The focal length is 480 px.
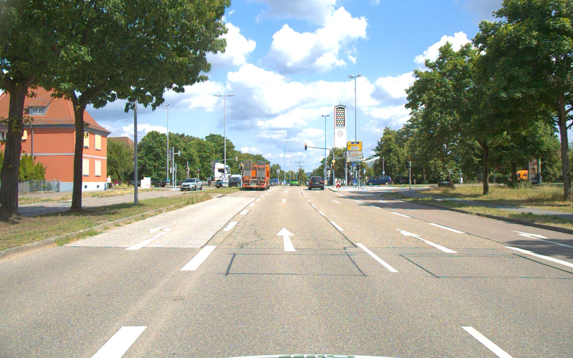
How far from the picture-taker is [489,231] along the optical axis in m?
14.9

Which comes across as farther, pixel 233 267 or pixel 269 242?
pixel 269 242

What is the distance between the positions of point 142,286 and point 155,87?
13.5 metres

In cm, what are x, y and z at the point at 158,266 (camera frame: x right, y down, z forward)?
(-229, 149, 833)

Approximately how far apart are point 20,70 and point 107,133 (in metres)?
43.5

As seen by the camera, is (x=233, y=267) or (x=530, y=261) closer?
(x=233, y=267)

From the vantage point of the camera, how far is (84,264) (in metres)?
8.30

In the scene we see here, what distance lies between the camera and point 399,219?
19.1 metres

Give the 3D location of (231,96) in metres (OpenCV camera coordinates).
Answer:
(-6.78, -8.54, 54.45)

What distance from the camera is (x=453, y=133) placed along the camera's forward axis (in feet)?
125

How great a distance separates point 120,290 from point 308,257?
3962mm

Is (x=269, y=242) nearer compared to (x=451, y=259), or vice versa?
(x=451, y=259)

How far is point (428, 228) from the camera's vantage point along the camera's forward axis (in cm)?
1556

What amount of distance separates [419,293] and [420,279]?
3.34ft

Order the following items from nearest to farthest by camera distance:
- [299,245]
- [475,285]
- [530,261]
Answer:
1. [475,285]
2. [530,261]
3. [299,245]

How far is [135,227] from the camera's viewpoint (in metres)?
14.7

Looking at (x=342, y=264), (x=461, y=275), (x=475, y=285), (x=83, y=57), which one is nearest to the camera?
(x=475, y=285)

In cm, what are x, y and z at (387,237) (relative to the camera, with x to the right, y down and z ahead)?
(259, 157, 1296)

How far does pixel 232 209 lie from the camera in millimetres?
23539

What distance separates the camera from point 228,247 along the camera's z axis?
35.6 feet

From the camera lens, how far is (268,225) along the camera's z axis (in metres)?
15.9

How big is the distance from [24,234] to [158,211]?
819cm

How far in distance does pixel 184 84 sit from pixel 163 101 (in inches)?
49.9
